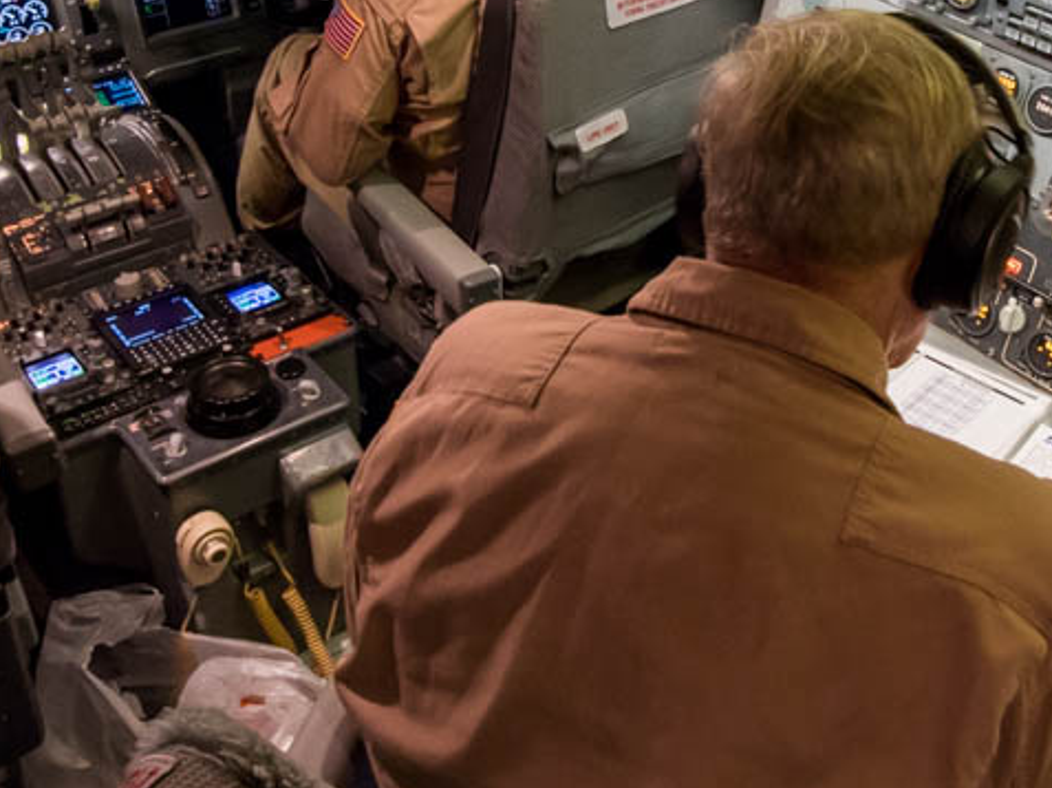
Give your best guess for how wide the headset located at (960, 190) is.
=> 0.192 m, roughly.
